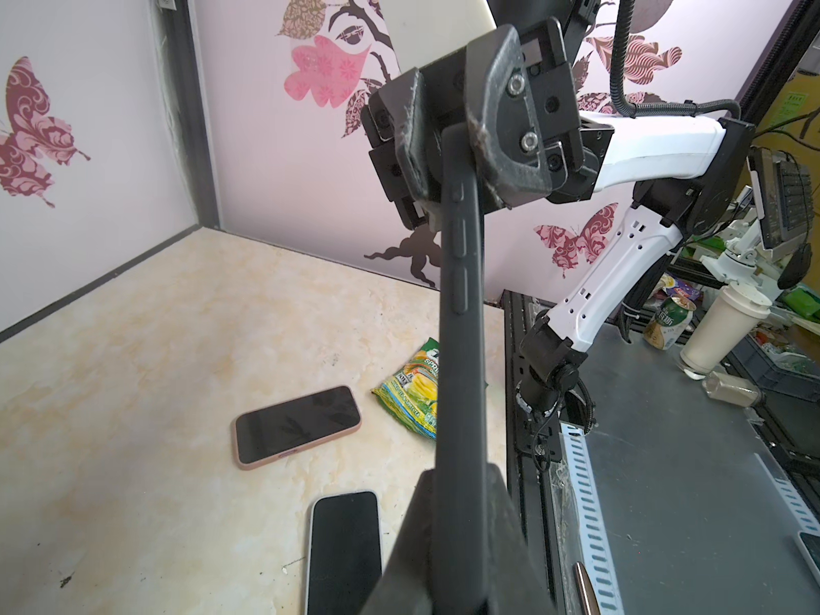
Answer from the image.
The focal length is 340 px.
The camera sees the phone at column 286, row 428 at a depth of 44.7 centimeters.
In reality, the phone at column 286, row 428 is 7.0 centimeters wide.
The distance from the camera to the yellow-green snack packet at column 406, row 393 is 50.7 centimeters.
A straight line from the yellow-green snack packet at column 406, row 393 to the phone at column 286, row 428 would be 16.1 centimeters long.
